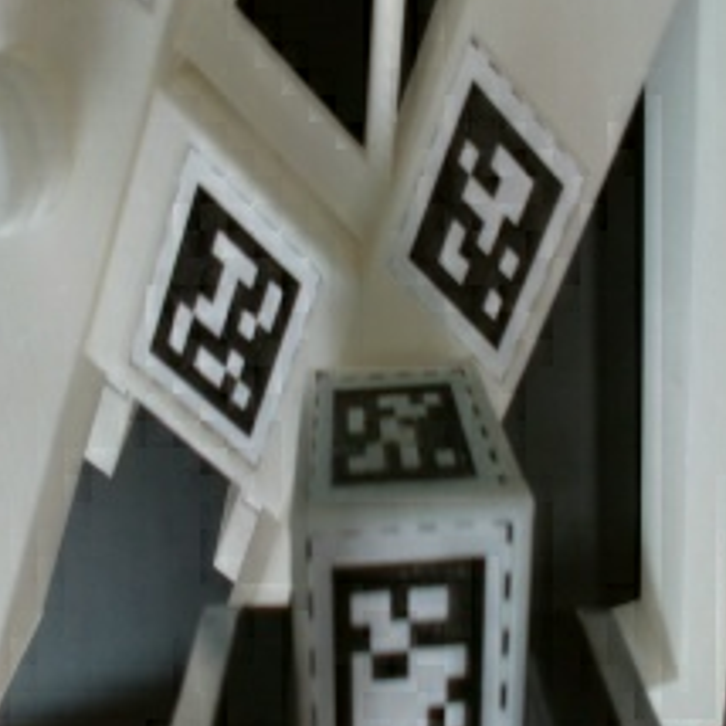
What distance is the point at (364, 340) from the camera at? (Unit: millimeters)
The point at (364, 340) sits 104 mm from the camera.

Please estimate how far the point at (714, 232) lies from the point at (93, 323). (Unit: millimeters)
The point at (714, 232) and the point at (93, 323) sit about 181 mm from each other.

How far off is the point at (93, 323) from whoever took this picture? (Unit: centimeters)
The depth of the point at (93, 323) is 9.9 cm.

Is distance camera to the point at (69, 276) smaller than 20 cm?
yes

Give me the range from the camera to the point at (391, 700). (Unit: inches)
The distance between the lens and the point at (391, 700) is 2.8 in.

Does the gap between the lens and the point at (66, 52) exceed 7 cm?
yes

